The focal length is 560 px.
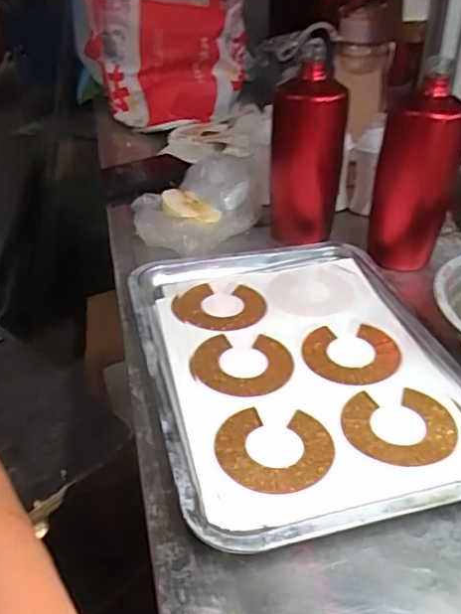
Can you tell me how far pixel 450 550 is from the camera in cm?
33.8

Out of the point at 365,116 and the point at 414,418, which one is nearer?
the point at 414,418

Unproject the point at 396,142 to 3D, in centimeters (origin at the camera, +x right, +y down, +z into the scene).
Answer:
(16.9, -16.7, 57.8)

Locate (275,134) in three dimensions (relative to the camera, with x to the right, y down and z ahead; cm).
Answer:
(5.3, -19.8, 66.3)

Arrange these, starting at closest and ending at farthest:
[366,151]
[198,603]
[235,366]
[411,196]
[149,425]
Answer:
[198,603]
[149,425]
[235,366]
[411,196]
[366,151]

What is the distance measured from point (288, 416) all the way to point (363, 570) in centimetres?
13.0

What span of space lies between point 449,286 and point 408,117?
0.17m

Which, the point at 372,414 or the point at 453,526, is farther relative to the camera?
the point at 372,414

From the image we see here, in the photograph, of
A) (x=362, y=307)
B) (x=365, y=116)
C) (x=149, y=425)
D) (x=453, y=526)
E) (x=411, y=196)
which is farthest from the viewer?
(x=365, y=116)

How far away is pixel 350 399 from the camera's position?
0.44 meters

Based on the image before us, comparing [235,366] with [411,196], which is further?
[411,196]

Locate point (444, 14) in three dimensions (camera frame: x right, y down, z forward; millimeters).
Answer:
(225, -306, 601)

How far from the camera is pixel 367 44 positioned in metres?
0.75

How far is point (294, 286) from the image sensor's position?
58.2 cm

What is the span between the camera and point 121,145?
1047mm

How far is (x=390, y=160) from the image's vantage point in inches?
23.44

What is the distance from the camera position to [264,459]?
38.9 cm

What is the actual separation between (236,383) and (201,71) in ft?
2.51

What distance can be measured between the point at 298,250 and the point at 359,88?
32.0 cm

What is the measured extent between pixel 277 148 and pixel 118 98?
483 millimetres

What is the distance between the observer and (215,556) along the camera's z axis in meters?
0.33

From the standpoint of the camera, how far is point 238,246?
0.67m

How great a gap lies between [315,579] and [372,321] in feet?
0.86
